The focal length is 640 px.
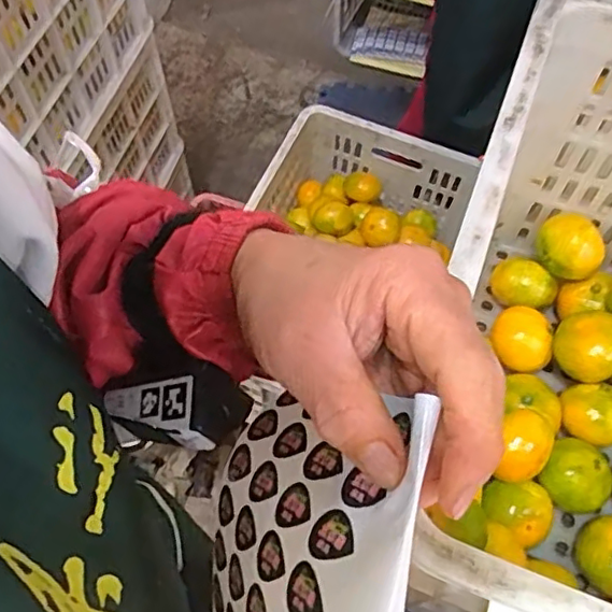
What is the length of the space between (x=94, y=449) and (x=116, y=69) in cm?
96.3

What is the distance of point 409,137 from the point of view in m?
1.090

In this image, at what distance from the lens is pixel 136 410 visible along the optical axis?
27.9 centimetres

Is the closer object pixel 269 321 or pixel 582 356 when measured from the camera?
pixel 269 321

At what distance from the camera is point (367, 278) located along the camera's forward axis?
20.7 cm

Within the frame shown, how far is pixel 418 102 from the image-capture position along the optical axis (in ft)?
3.829

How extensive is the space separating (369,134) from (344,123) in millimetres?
48

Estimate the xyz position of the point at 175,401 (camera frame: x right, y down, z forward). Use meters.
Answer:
(-0.054, 0.040, 0.264)

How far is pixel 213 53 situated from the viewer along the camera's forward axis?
208.6cm

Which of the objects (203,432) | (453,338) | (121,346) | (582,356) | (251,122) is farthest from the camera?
(251,122)

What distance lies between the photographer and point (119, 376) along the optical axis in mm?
296

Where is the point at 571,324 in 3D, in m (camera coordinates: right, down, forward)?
(0.242, 0.017, 0.586)

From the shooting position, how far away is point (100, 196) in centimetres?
31.8

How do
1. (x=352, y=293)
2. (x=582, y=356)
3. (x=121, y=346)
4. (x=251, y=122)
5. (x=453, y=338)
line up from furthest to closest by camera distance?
(x=251, y=122) → (x=582, y=356) → (x=121, y=346) → (x=352, y=293) → (x=453, y=338)

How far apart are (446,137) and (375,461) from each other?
3.418ft

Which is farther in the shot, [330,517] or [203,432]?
[203,432]

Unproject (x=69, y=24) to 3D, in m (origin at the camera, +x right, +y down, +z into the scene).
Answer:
(-0.339, -0.404, 0.912)

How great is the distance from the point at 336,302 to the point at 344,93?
72.82 inches

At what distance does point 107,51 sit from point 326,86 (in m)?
1.031

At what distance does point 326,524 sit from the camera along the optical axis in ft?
0.700

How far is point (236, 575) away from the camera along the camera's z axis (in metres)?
0.255

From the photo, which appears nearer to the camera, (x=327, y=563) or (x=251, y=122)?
(x=327, y=563)

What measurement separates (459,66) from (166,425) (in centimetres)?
94.1
